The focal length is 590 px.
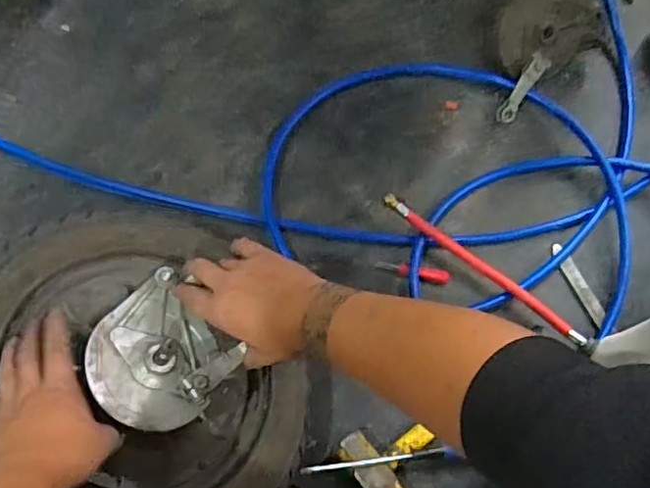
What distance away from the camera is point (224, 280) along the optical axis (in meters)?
0.54

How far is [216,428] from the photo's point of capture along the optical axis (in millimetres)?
606

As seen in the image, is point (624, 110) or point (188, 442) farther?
point (624, 110)

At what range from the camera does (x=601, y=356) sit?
1.235 feet

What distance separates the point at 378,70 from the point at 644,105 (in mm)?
375

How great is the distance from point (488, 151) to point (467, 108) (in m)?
0.07

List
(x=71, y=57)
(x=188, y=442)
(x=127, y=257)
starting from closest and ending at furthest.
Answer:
(x=188, y=442)
(x=127, y=257)
(x=71, y=57)

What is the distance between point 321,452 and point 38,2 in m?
0.75

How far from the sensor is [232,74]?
0.87m

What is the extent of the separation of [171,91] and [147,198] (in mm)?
165

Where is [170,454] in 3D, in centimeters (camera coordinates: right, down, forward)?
(-15.7, 21.2, 57.2)

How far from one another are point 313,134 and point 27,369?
49.4 centimetres

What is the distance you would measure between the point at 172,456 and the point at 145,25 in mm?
613

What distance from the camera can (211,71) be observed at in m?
0.87

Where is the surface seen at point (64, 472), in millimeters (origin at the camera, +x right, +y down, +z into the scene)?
(-199, 174, 428)

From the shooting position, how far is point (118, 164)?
81.9 centimetres

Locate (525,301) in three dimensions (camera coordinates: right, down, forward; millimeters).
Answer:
(254, 75, 751)

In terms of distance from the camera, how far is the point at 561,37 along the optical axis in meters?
0.85

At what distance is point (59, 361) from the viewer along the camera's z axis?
0.51 m

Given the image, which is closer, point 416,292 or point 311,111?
point 416,292

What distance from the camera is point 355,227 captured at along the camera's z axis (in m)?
0.81

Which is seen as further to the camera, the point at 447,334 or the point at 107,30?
the point at 107,30

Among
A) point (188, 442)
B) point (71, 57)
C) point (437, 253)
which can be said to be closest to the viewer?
point (188, 442)
